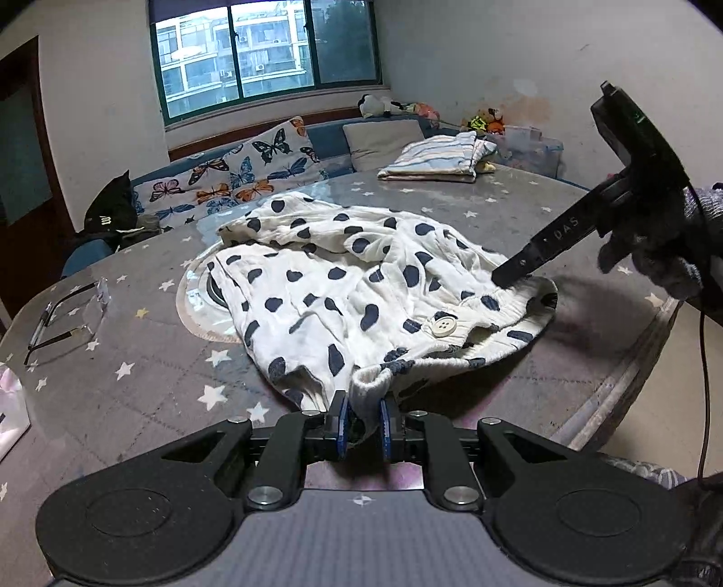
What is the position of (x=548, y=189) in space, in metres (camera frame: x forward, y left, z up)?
(0.556, -0.364, 0.251)

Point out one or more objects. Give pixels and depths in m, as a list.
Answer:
- white button [443, 326]: 0.203 m
- grey star-patterned table [149, 389]: 0.236 m
- butterfly-print sofa [253, 167]: 1.775 m

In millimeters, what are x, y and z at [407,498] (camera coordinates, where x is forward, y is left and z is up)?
(61, -9, -37)

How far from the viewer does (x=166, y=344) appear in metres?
0.283

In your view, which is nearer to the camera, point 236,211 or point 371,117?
point 236,211

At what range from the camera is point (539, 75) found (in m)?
1.428

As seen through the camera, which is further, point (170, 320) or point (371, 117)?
point (371, 117)

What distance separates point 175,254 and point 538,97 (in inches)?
84.05

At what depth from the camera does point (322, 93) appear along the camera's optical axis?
2401 mm

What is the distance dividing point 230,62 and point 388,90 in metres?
1.494

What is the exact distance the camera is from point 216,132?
2.140 m

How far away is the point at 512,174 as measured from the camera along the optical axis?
0.654 meters

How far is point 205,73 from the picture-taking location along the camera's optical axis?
2002mm

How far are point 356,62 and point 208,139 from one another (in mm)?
1648

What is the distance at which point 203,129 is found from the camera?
208.9 centimetres

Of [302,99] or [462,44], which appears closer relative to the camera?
[462,44]

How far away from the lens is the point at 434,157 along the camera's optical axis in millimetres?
628

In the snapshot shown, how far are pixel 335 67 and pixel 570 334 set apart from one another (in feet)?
10.631
